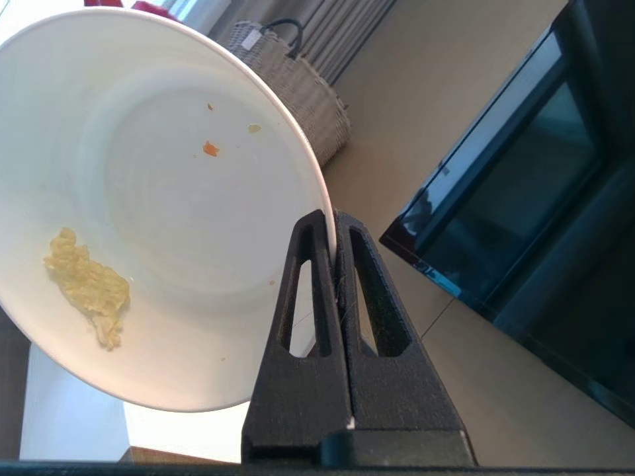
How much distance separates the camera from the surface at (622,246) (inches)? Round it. The camera is 20 in from the surface at (622,246).
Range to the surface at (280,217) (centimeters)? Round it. Maybe 16 cm.
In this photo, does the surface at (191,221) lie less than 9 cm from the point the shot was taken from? No
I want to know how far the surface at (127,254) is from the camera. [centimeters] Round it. Approximately 18 cm.
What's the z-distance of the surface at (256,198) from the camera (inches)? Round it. I'd estimate 6 in.
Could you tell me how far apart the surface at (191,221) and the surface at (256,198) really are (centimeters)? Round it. Somewhere around 3 cm.
